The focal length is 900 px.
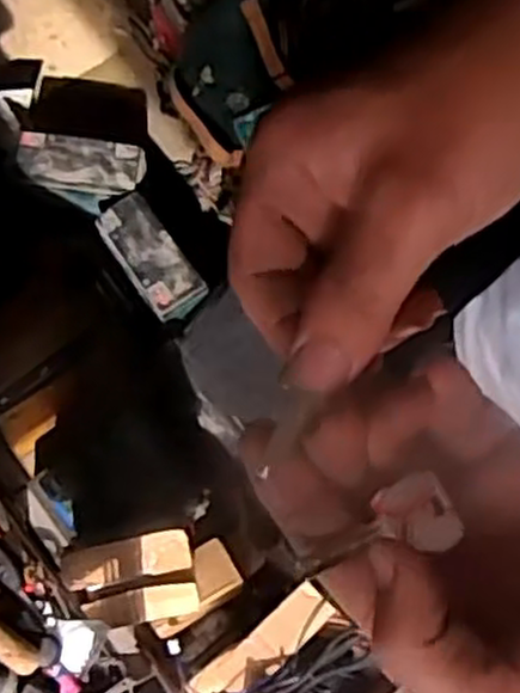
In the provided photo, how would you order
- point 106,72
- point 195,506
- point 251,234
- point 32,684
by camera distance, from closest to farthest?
point 251,234, point 32,684, point 195,506, point 106,72

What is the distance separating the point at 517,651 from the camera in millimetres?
227

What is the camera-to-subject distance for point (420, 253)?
23.7cm

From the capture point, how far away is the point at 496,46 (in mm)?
243

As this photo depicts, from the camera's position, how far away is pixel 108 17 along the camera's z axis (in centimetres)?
157.7

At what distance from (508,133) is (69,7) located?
4.830 ft

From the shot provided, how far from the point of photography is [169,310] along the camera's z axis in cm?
121.7

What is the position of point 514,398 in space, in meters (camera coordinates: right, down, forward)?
(0.123, 0.026, 0.448)

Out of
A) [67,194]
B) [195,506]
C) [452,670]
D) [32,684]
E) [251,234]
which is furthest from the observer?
[67,194]

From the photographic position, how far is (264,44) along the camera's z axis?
1.354 meters

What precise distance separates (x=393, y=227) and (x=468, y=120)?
0.032m

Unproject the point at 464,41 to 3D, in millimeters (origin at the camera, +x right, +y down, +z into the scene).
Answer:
(51, -76, 242)

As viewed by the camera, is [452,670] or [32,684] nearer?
[452,670]

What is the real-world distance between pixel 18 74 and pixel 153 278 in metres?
0.544

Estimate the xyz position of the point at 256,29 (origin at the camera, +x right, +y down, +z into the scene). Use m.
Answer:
(-0.007, -0.436, 1.319)

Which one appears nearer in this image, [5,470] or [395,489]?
[395,489]

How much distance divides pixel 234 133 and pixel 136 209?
236 millimetres

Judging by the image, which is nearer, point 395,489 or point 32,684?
point 395,489

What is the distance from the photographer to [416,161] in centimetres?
23.2

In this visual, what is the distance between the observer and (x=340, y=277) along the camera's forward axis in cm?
24.1

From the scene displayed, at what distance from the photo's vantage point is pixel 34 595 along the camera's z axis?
2.433 ft

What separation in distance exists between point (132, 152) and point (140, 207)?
0.273 ft

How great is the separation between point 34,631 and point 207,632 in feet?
0.995
